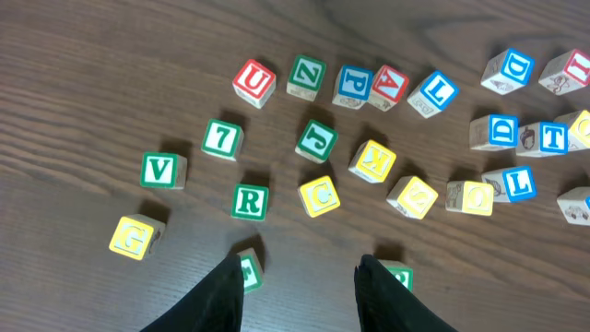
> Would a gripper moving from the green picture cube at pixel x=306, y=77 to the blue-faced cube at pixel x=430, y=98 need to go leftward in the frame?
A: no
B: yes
A
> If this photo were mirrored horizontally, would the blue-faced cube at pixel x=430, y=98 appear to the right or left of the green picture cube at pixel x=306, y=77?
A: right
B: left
B
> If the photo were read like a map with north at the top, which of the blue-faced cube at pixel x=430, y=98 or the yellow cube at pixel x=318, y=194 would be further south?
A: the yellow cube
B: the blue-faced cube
A
